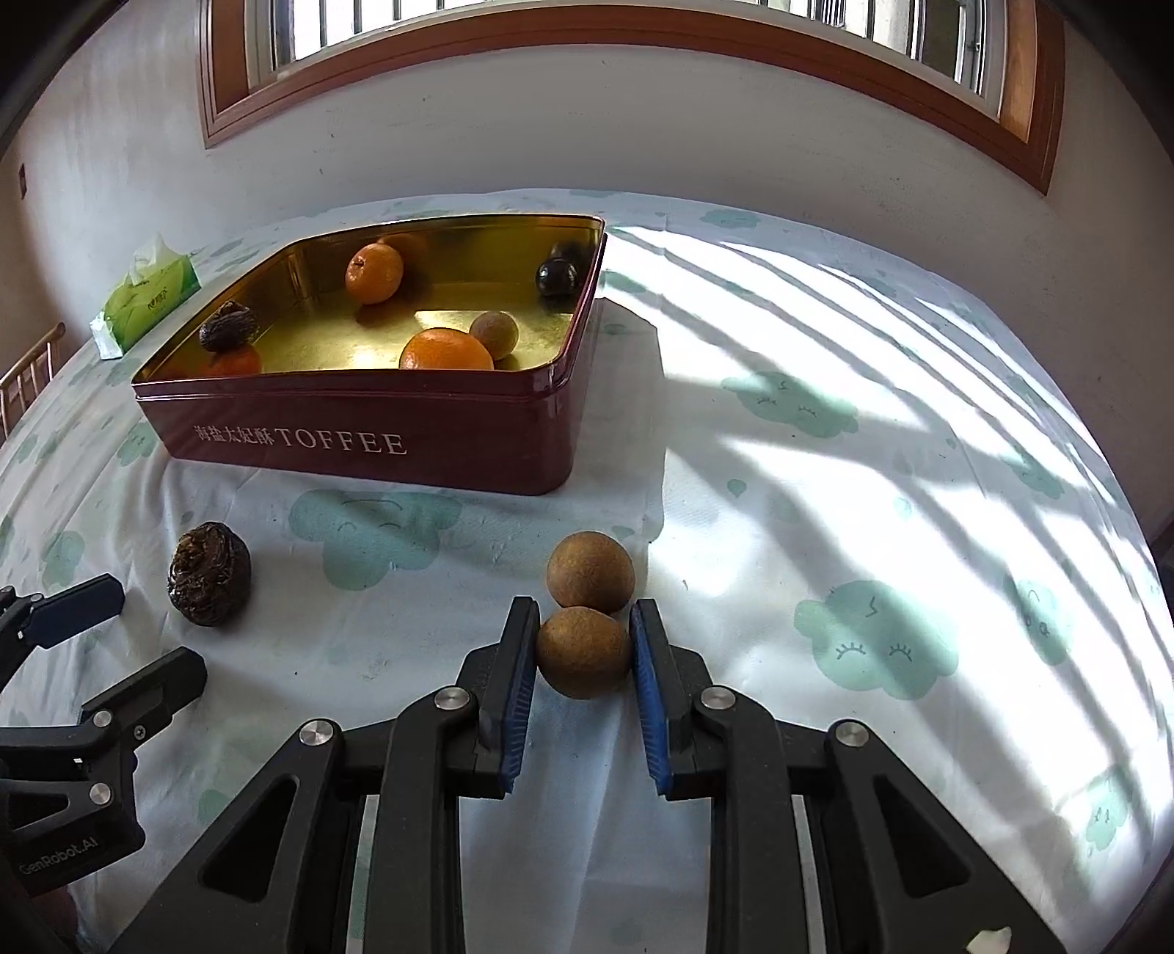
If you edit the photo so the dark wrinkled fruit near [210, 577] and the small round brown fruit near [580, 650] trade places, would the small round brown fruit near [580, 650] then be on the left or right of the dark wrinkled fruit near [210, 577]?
left
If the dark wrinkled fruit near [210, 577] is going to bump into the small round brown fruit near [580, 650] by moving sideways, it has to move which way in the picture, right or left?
right
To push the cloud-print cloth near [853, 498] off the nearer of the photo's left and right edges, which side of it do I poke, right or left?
left
